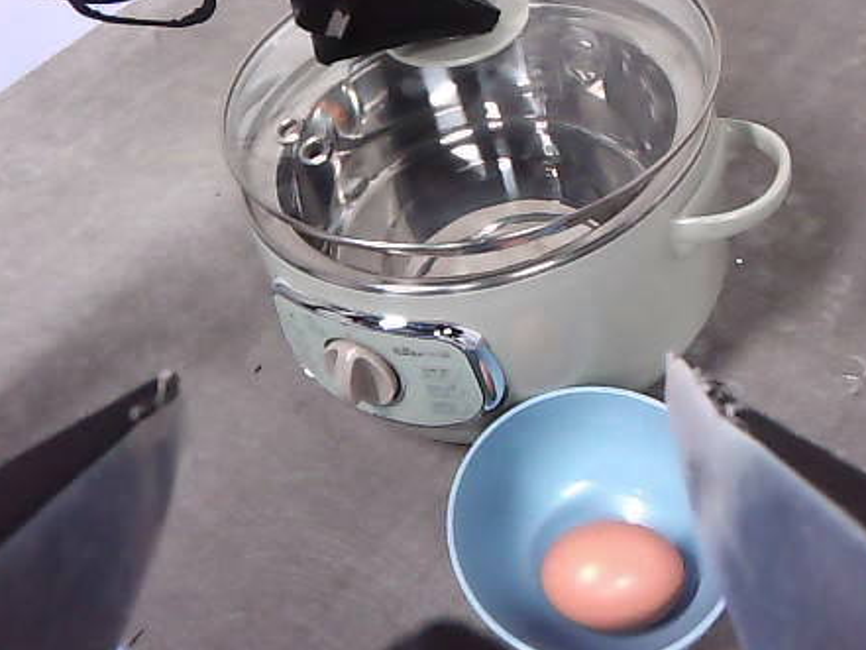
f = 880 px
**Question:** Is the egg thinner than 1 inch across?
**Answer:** no

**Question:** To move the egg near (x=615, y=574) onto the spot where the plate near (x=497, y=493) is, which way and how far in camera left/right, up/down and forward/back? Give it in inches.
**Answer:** 1.7 inches left; 0.8 inches up; 1.6 inches forward

